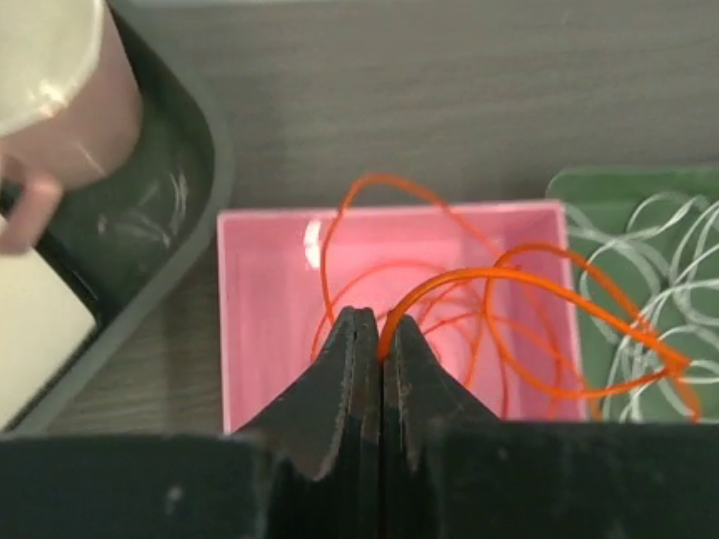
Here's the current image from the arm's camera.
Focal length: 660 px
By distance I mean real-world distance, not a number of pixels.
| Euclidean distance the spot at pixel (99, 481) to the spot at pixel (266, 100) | 13.4 in. |
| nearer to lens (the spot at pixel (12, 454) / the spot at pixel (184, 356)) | The spot at pixel (12, 454). |
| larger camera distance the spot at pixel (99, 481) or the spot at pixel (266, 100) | The spot at pixel (266, 100). |
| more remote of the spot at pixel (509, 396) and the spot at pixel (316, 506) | The spot at pixel (509, 396). |
